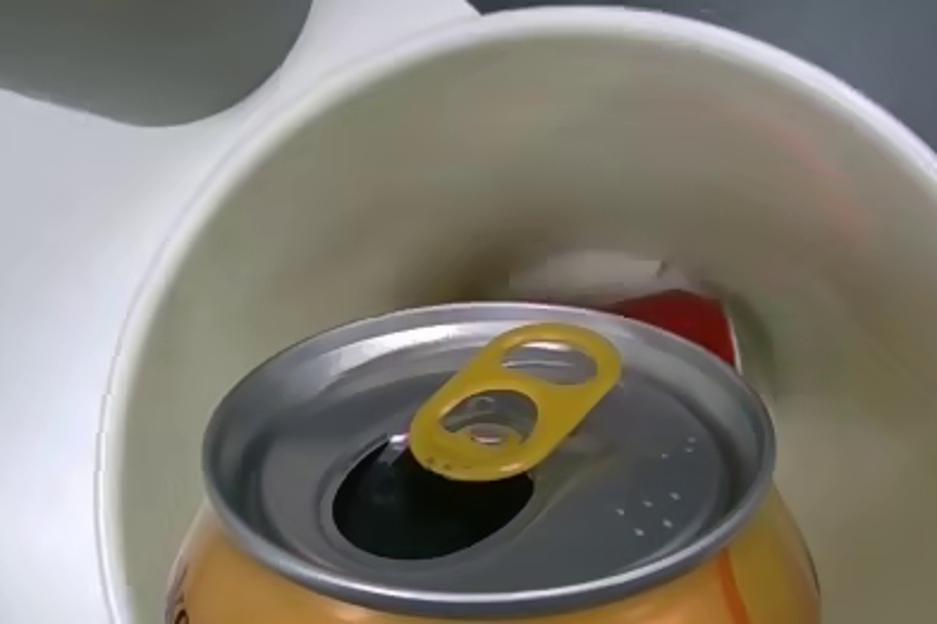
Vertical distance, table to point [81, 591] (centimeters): 0.0
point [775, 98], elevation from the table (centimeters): 26.3
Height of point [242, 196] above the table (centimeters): 25.4
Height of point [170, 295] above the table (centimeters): 25.3
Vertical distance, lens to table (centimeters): 46.3
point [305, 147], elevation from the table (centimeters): 25.5
